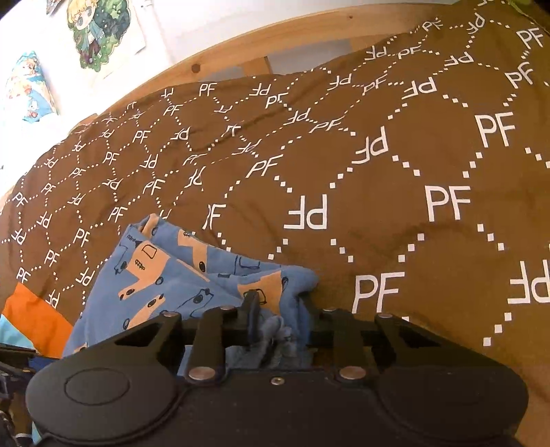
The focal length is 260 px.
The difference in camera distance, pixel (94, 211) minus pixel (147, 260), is one hundred fourteen millimetres.
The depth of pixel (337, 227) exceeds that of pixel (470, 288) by sixty-six millimetres.
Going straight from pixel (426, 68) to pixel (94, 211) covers four hundred seventy-three millimetres.
